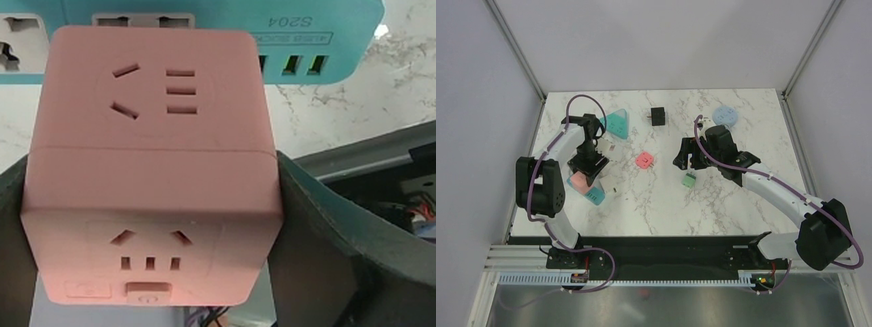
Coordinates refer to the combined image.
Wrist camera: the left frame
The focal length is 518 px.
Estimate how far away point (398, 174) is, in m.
0.330
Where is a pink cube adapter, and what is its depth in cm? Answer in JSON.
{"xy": [152, 130], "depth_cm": 12.2}
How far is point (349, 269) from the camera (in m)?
0.072
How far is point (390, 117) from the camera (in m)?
0.281
